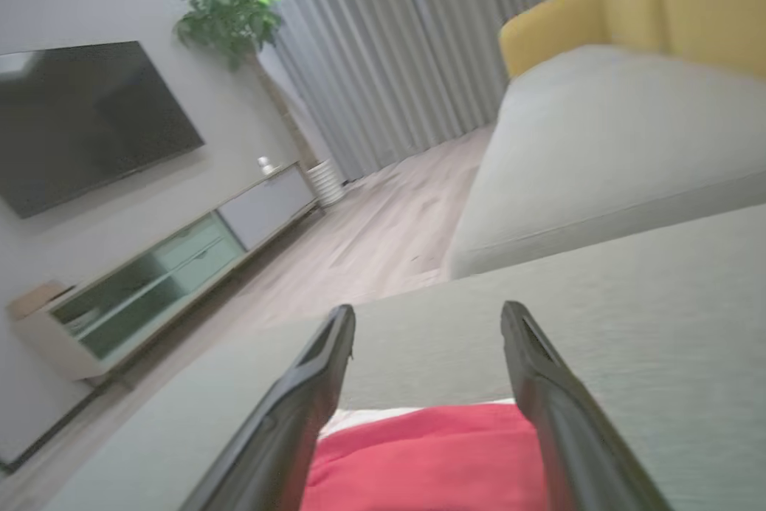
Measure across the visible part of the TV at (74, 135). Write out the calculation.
True span ≈ 75.3 cm
Edges: (40, 50), (96, 188)
Span in pixels = sqrt((96 - 40)^2 + (188 - 50)^2) = 149 px
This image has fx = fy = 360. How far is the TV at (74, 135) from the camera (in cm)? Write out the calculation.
Distance = focal length * true span / span in pixels = 360 * 75.3 / 149 = 181.9 cm
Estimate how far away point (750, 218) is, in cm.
26.8
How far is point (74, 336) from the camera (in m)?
1.519
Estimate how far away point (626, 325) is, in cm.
22.5
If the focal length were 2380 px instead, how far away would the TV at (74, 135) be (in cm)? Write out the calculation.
Distance = focal length * true span / span in pixels = 2380 * 75.3 / 149 = 1202.8 cm
